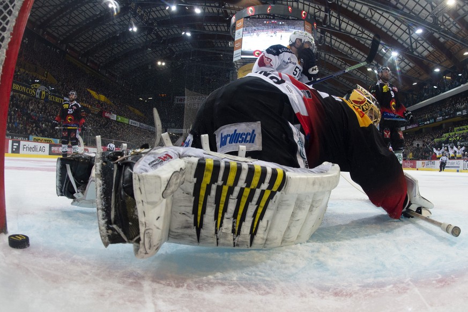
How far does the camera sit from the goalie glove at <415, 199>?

2.11 m

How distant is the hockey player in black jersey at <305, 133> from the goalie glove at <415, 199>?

0.80 m

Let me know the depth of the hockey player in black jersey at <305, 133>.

1.85 m

